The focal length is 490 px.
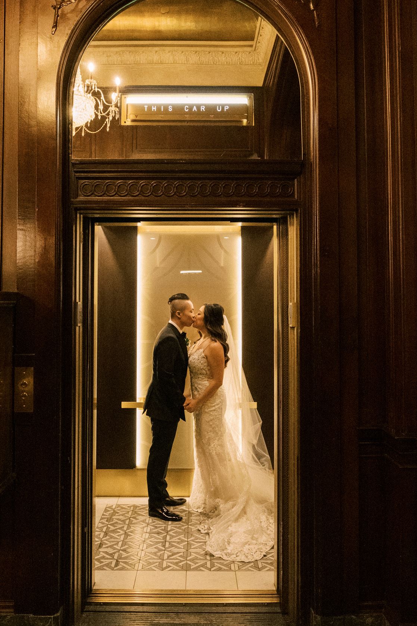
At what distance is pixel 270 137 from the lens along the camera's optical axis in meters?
2.97

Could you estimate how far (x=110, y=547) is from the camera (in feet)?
12.4

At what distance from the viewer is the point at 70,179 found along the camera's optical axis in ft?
8.99

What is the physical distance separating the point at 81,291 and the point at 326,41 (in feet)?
6.55

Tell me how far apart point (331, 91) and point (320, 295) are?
1.15m

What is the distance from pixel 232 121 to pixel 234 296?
2.30 metres

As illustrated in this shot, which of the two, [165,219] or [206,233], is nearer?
[165,219]

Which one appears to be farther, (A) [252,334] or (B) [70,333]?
(A) [252,334]

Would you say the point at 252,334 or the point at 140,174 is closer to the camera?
the point at 140,174

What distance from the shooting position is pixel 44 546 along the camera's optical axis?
8.76ft

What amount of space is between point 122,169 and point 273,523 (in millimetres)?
3035

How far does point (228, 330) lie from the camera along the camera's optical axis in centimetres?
470

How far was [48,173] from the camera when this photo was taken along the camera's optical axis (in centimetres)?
267

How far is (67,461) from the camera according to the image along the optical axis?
2.75 meters

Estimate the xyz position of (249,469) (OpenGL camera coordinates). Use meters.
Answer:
(0.37, -1.41, -4.49)

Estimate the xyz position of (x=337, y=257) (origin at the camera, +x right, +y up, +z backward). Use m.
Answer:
(0.71, 0.31, -2.72)

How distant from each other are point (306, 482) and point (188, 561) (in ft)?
4.41

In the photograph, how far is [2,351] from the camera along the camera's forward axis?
2.56 meters

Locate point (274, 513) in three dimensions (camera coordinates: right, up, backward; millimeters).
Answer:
(471, -1437, -3601)

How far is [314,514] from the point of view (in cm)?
274

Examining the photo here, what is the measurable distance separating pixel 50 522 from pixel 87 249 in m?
1.54
